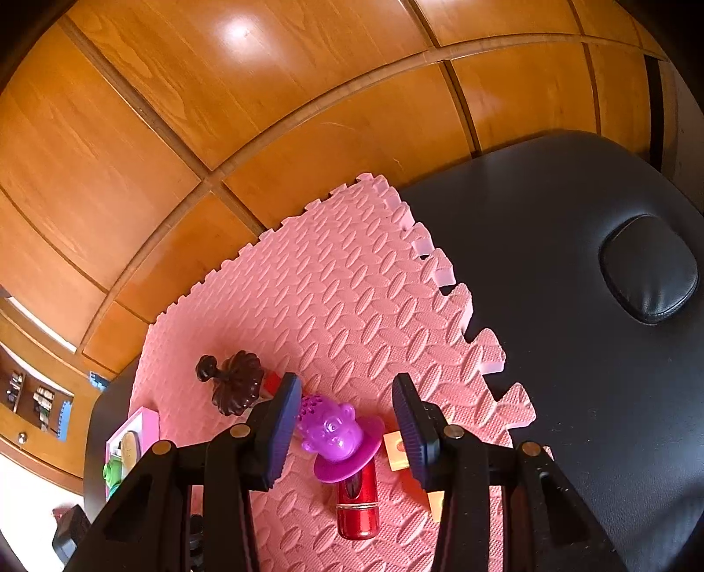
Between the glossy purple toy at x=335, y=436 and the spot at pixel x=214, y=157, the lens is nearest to the glossy purple toy at x=335, y=436.
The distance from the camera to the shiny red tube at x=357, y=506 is 0.13 m.
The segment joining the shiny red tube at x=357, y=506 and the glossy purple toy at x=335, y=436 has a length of 0.05 m.
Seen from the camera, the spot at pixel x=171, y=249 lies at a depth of 0.42 m.
